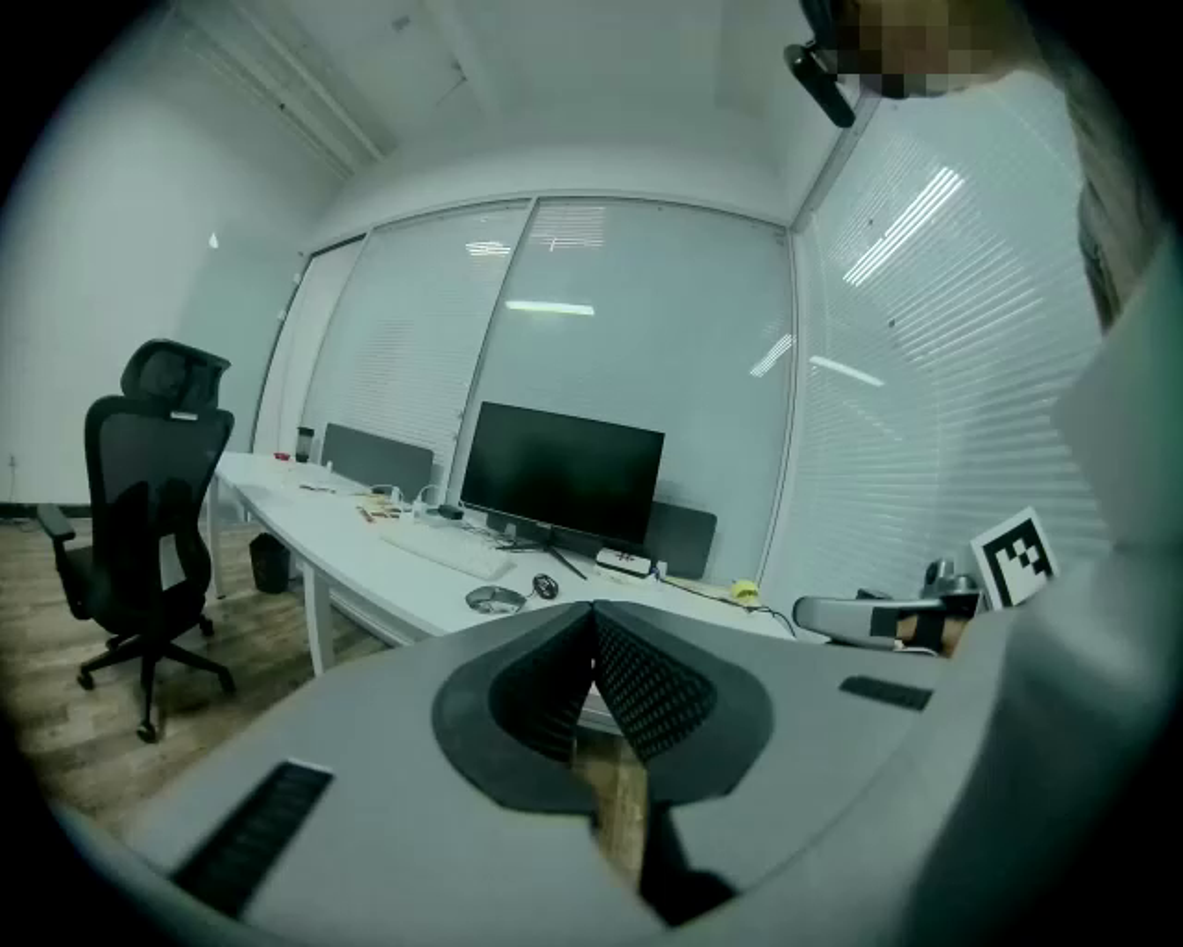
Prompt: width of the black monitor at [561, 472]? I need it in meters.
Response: Maybe 0.342 m.

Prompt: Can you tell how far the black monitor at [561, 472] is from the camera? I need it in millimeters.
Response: Its depth is about 857 mm.

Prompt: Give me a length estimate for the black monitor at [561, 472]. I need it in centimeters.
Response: I'd say 60.5 cm.

